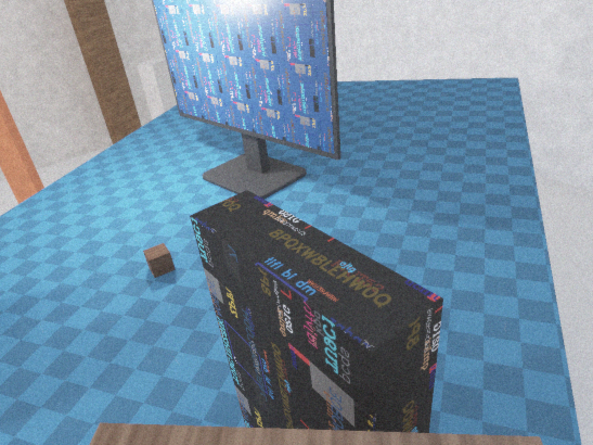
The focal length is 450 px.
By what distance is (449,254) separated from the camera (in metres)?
0.752

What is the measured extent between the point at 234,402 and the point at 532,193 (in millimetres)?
688

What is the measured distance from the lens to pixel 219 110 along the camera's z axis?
105.4 centimetres

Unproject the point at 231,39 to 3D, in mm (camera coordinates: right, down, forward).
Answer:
(-131, -367, 915)

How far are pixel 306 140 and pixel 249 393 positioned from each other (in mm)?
575

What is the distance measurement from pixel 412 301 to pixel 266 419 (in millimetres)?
237

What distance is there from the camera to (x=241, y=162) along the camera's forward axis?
1136 millimetres

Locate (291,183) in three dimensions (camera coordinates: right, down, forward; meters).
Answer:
(-0.013, -0.087, 1.024)

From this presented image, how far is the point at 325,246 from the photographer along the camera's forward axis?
0.292 metres

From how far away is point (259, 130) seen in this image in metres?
0.982

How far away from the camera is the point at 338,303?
0.246 m

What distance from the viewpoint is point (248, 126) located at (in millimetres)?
1002

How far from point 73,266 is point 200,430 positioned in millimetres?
733

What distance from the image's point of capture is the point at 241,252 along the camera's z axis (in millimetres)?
296

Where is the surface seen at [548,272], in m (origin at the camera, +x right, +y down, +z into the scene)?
(0.377, 0.076, 0.692)

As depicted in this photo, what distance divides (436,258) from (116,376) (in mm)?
517

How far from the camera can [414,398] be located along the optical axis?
0.269 m

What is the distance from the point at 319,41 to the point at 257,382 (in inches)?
22.95
